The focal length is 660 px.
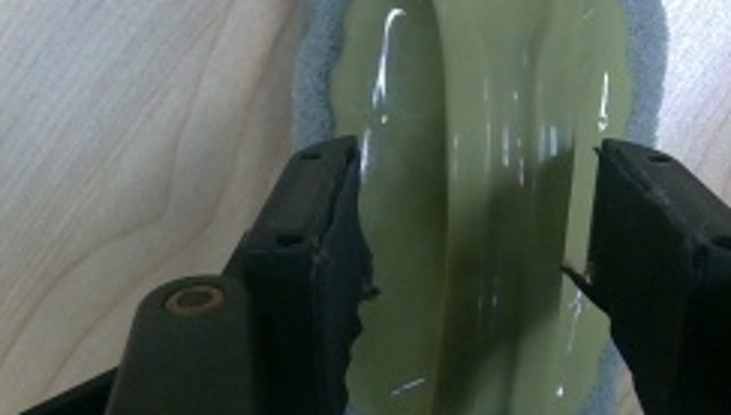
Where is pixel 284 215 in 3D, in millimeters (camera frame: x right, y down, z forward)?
(-10, 1, 86)

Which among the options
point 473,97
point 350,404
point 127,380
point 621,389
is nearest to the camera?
point 127,380

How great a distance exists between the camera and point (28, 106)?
16.4 cm

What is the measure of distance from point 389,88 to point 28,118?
100 mm

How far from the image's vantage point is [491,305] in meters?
0.109

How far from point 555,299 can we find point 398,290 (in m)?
0.028

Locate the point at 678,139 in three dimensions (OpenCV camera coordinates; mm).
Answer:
(79, -17, 158)

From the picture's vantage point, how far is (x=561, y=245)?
10.5 cm

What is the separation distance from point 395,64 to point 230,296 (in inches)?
2.44

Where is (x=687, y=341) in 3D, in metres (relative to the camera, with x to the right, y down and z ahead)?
(0.038, 0.016, 0.075)

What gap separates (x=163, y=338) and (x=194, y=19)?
0.107 meters

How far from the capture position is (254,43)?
0.519 feet

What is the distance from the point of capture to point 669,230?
0.253 ft

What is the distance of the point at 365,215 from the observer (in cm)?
12.0

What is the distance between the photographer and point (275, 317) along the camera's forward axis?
0.079 meters

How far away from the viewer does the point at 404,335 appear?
0.130 meters

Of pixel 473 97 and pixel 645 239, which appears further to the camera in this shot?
pixel 473 97

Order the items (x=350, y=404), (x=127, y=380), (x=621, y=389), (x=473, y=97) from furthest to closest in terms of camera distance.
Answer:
(x=621, y=389)
(x=350, y=404)
(x=473, y=97)
(x=127, y=380)

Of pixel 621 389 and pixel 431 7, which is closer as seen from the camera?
pixel 431 7

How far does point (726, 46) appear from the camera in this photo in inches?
6.00

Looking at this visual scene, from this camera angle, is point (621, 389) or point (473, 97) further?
point (621, 389)

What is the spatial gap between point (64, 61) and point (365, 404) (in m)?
0.107

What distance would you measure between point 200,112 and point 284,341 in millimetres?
97
